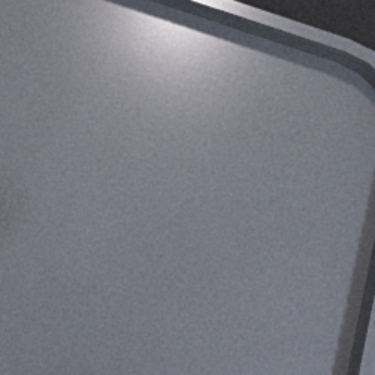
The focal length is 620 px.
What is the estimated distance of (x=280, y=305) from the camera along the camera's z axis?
0.23 meters

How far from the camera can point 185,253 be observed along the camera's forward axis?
22.7cm

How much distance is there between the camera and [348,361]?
0.23 m

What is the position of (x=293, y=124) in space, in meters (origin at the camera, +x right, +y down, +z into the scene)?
(0.041, -0.024, 0.247)

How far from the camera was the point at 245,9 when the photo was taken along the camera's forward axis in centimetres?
24.5

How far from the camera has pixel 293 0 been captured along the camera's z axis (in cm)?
26.5

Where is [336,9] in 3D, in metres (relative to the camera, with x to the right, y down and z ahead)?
(0.062, -0.075, 0.267)

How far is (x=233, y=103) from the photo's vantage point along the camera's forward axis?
9.65 inches

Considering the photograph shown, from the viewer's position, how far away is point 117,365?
213 mm

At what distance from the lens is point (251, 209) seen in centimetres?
23.6

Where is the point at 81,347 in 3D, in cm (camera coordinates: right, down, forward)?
(-3.7, 5.5, 21.3)

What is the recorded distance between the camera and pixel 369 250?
0.24 meters
